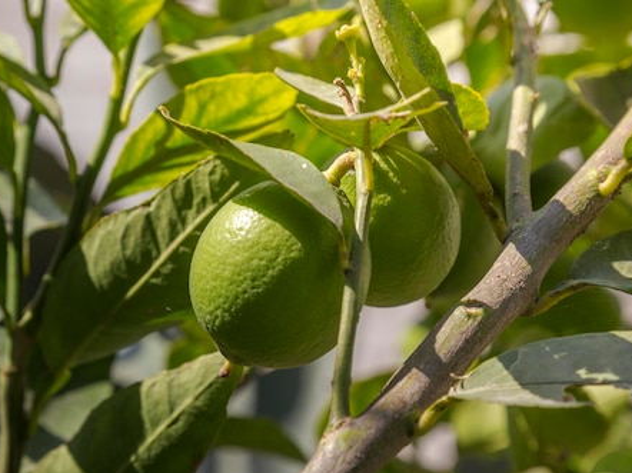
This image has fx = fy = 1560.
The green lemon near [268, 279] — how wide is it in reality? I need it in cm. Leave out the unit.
5.5
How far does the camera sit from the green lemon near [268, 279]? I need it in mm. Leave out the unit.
457
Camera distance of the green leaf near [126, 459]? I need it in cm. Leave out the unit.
56.4
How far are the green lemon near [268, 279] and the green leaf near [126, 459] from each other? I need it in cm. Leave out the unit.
13.3
